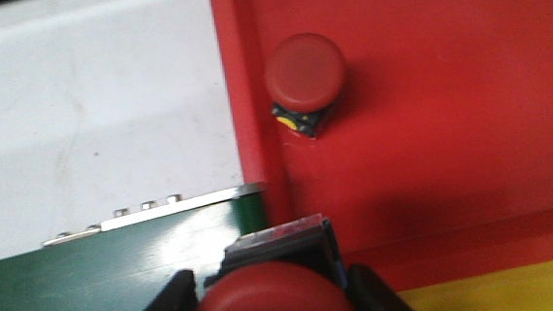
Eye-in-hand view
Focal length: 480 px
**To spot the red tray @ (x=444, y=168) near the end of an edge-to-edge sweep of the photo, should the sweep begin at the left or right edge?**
left

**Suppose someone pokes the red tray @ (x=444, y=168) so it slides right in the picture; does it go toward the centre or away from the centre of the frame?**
away from the centre

